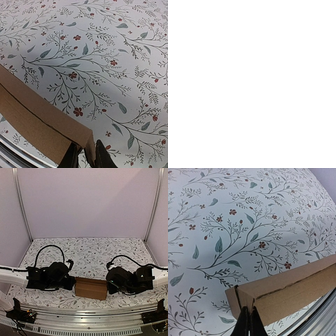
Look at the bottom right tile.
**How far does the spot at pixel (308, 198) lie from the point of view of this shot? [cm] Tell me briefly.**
About 38.2cm.

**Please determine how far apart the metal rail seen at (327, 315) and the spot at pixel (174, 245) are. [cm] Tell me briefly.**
About 40.4cm, straight-line.

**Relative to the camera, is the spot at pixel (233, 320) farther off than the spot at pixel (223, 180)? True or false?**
false

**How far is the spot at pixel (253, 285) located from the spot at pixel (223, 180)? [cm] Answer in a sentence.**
I get 28.4cm.

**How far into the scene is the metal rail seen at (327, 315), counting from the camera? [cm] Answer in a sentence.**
That's 25.5cm.

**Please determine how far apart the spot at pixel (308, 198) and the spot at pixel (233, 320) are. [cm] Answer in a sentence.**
It comes to 44.8cm.

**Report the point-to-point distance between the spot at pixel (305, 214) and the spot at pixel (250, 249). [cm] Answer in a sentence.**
I'd say 22.6cm.

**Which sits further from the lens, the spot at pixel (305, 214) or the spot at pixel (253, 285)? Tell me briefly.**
The spot at pixel (305, 214).

